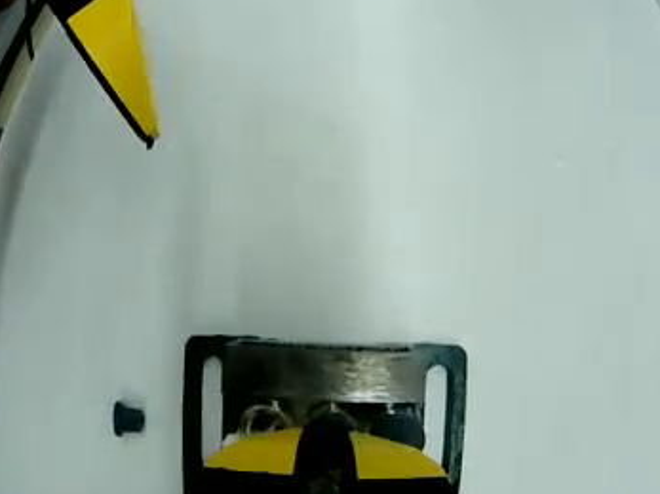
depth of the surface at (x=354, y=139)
It's roughly 8.5 in from the lens.
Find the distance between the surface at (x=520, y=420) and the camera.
7.2 in, roughly.
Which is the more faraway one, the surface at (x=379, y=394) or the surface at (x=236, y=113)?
The surface at (x=236, y=113) lies farther out.
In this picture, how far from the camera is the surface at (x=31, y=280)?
Around 7.7 in.
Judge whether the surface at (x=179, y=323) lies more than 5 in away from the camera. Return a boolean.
true
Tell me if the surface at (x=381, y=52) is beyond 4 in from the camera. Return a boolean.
true
